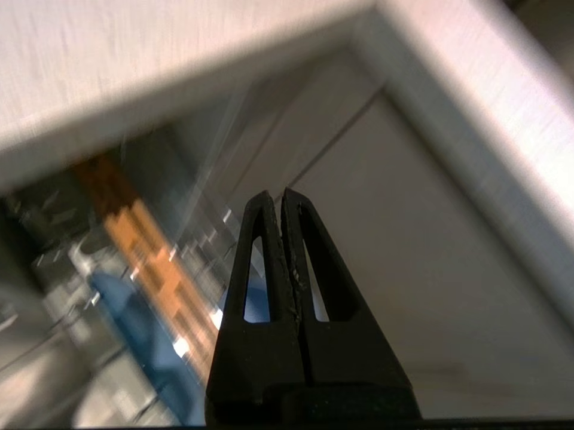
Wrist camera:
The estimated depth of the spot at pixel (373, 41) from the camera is 31.1 centimeters.
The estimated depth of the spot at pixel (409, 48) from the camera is 28.9 centimeters.
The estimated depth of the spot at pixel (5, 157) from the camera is 16.9 centimeters.
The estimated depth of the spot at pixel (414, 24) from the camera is 28.5 centimeters.
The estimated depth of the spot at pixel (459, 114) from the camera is 29.2 centimeters.
